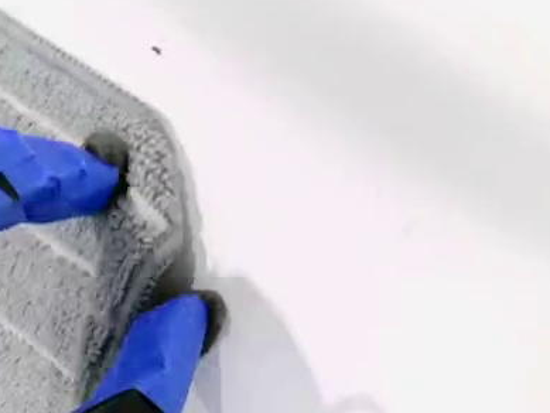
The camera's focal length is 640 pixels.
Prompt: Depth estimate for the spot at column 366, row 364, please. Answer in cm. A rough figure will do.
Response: About 14 centimetres.

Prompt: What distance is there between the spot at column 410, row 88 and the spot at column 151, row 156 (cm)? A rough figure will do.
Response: About 6 centimetres.

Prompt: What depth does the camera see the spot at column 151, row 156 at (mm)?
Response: About 150 millimetres.

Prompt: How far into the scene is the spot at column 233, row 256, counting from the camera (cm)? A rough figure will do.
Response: About 15 centimetres.

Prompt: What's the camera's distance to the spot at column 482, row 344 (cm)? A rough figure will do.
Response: About 13 centimetres.

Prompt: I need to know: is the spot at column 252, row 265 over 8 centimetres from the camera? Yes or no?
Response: Yes.

